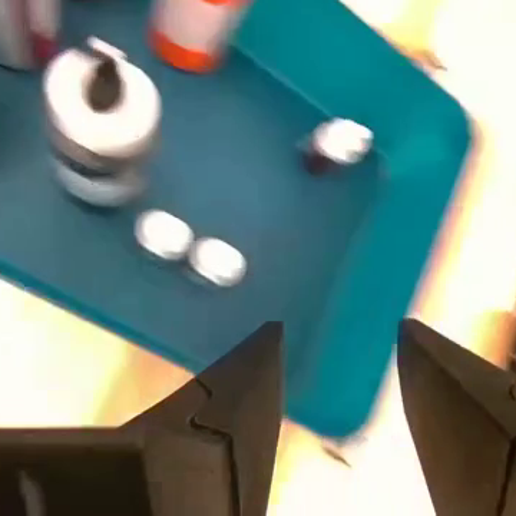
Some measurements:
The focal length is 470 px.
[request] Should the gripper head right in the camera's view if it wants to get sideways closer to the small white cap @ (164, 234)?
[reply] no
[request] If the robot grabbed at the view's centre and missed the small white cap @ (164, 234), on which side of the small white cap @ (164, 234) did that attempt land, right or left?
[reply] right
